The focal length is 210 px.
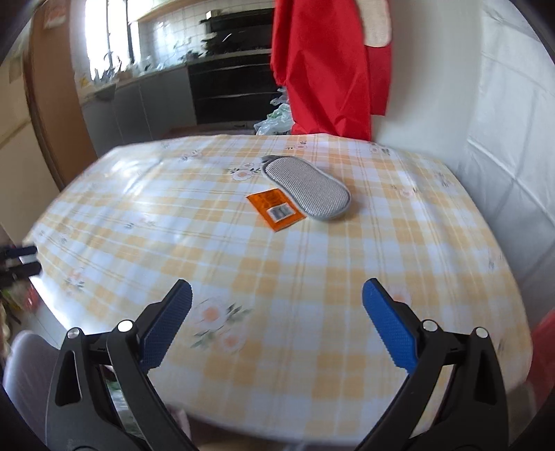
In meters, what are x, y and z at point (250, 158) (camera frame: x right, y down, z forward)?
(-0.061, -0.144, 0.461)

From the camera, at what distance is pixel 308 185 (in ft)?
1.088

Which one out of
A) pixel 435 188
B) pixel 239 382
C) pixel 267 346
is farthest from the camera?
pixel 435 188

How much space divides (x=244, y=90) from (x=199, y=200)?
1771 mm

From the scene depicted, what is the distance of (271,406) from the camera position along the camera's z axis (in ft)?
0.462

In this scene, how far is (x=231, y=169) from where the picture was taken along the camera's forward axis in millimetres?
427

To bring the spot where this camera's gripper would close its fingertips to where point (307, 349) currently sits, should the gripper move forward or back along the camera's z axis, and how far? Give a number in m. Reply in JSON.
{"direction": "forward", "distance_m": 0.053}

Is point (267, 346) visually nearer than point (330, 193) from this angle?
Yes

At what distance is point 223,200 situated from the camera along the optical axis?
352 mm

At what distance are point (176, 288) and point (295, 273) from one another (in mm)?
172

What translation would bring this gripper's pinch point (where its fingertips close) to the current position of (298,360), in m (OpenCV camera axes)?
(0.018, 0.097, 0.045)

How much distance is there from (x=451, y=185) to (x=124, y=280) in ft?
2.194

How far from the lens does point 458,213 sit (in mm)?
311

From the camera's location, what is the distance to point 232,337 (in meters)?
0.193

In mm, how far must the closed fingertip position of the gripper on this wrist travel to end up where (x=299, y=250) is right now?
146

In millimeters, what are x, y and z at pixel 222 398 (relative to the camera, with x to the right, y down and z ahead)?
(-53, 166, 145)

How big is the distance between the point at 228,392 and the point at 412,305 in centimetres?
22.2

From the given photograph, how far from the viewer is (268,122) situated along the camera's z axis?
1.113 metres

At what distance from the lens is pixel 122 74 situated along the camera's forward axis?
1.351m

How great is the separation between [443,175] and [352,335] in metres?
0.469

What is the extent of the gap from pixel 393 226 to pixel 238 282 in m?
0.241

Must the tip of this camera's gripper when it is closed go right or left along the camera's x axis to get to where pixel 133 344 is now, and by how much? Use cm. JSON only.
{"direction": "left", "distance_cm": 5.4}

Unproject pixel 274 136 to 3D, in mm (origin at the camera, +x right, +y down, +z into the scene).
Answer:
(-9, -233, 548)

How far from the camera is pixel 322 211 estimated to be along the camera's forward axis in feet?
0.991

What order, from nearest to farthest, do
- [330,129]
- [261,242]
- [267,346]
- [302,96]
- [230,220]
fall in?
1. [267,346]
2. [261,242]
3. [230,220]
4. [302,96]
5. [330,129]

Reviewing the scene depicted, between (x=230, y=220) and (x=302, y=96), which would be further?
(x=302, y=96)
